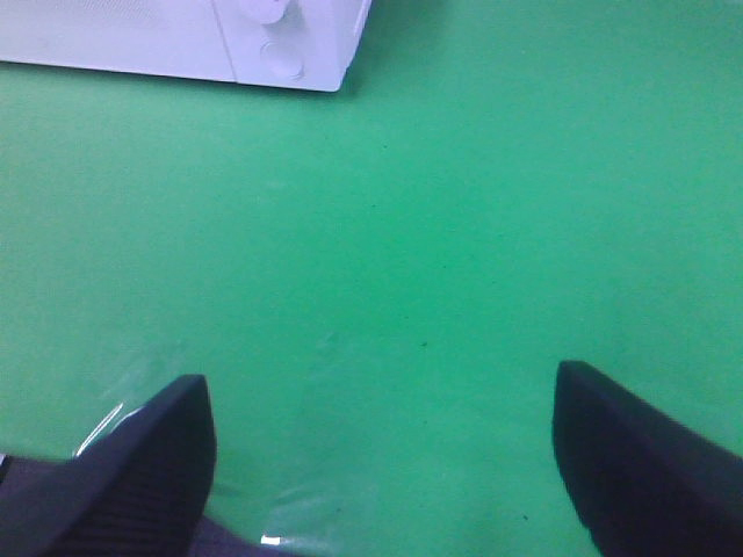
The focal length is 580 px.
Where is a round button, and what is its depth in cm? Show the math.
Location: (280, 57)
Edge pixels: (262, 54), (302, 66)
Apparent size = √((302 − 262)² + (66 − 54)²) = 42 px
Actual size ≈ 3.3 cm
Depth = focal length × actual size / apparent size = 580 × 3.3 / 42 = 45.6 cm
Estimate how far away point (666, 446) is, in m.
0.093
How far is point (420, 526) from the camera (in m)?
0.329
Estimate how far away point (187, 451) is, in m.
0.108
